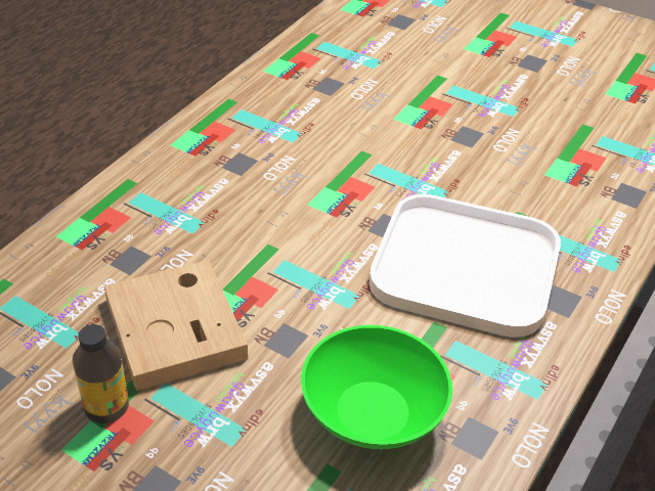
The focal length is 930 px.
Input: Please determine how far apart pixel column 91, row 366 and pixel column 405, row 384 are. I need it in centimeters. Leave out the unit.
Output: 37.3
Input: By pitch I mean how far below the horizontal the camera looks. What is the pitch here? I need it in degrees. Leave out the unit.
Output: 43
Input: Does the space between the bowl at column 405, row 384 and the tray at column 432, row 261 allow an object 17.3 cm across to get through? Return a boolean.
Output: False
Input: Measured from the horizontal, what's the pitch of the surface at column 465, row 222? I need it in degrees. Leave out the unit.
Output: 0
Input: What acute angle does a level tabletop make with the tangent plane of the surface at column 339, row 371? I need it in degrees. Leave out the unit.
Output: 46
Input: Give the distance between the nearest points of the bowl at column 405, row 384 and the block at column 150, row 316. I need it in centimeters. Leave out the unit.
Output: 8.8
